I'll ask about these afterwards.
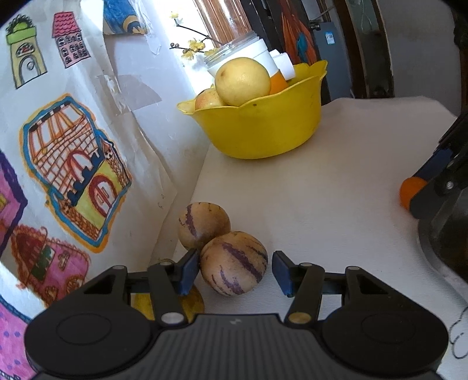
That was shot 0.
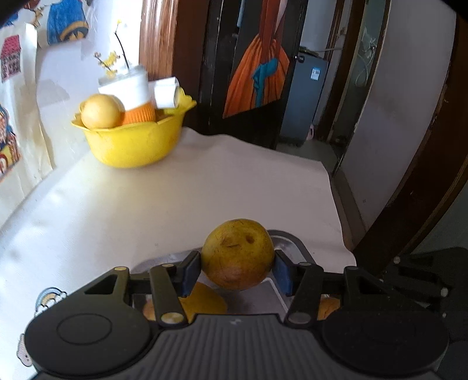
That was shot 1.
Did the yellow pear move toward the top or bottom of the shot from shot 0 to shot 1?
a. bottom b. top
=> a
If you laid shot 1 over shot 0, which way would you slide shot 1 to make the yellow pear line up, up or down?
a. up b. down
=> a
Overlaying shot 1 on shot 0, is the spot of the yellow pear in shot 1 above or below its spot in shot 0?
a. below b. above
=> a
